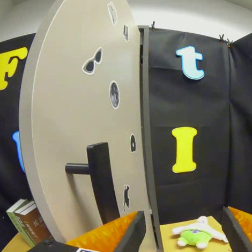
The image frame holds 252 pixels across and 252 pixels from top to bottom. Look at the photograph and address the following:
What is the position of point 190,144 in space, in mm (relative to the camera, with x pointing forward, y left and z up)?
(1016, -388, -129)

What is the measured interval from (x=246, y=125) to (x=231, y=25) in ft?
3.487

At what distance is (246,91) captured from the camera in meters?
0.891

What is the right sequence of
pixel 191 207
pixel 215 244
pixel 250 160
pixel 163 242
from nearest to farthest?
pixel 215 244
pixel 163 242
pixel 250 160
pixel 191 207

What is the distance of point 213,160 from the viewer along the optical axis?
1025 millimetres

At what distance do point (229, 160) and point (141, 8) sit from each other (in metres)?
1.477

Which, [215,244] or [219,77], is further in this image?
[219,77]

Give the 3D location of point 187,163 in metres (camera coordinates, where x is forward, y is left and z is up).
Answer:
(1.012, -0.371, -0.269)

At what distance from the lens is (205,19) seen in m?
1.097

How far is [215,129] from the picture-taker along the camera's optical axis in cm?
103.2

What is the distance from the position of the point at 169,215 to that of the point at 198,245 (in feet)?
1.702

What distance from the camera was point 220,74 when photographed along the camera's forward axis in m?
1.047

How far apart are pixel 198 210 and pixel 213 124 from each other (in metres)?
0.707

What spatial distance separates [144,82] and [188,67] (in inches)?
28.60

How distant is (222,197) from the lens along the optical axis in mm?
1024

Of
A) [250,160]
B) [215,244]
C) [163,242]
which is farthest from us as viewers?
[250,160]

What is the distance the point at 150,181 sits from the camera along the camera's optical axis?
1.403 feet

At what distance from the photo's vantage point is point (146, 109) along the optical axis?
434mm

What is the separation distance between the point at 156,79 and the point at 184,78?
18.2 cm

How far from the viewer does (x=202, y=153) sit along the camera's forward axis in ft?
3.350

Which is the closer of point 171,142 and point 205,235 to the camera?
point 205,235

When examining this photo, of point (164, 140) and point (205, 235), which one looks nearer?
point (205, 235)

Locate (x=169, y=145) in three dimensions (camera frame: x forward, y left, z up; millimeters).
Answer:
(1006, -252, -132)
